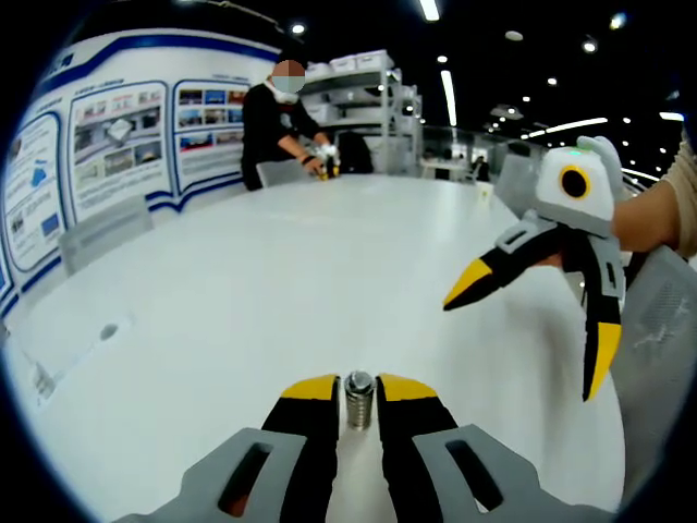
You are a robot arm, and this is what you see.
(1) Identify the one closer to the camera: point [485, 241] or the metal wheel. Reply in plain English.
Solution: I don't see any metal wheel in this image.
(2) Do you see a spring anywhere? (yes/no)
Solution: Yes
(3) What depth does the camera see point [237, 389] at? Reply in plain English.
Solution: The camera is 0.153m from point [237, 389].
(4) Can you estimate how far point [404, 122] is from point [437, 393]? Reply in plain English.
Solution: That's roughly 3.345m.
